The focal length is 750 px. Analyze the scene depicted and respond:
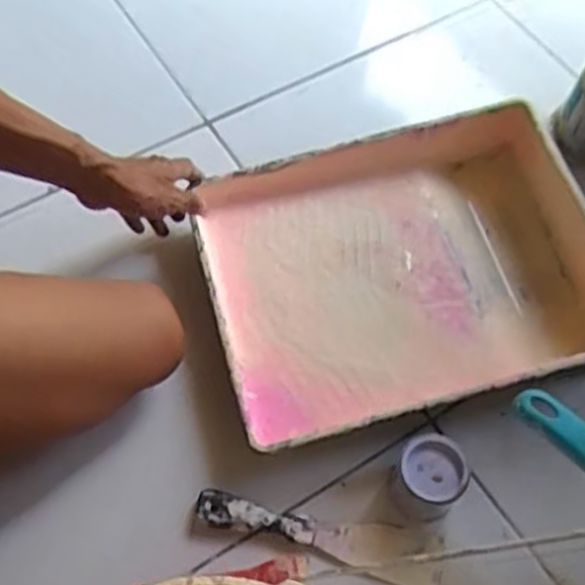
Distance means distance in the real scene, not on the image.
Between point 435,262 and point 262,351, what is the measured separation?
19.4 centimetres

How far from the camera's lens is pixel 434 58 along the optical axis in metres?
1.076

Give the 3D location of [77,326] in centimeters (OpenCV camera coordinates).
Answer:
(-15.9, 2.5, 55.7)

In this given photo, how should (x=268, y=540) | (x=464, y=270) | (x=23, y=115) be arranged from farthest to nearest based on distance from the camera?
(x=464, y=270) > (x=268, y=540) > (x=23, y=115)

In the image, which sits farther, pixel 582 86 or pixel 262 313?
pixel 582 86

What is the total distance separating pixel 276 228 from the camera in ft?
2.445

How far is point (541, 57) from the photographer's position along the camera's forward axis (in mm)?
978

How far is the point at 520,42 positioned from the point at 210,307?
1.926 ft

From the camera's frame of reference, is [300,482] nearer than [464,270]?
Yes

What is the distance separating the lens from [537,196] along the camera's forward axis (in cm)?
76.2

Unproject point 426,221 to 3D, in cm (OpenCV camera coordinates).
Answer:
(13.5, -7.2, 76.6)

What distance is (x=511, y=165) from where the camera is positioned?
2.543ft

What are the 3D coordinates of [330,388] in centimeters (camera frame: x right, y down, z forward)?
(3.4, 8.6, 67.1)

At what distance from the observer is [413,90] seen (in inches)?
45.37

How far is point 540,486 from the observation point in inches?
25.52

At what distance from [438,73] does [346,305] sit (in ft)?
1.702

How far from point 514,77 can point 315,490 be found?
655 millimetres

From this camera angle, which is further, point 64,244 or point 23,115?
point 64,244

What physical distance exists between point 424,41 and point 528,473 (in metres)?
0.649

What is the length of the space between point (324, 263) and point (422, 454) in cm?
21.5

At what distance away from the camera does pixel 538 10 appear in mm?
947

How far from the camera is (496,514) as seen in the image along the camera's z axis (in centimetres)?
64.1

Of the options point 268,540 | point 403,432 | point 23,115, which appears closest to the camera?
point 23,115
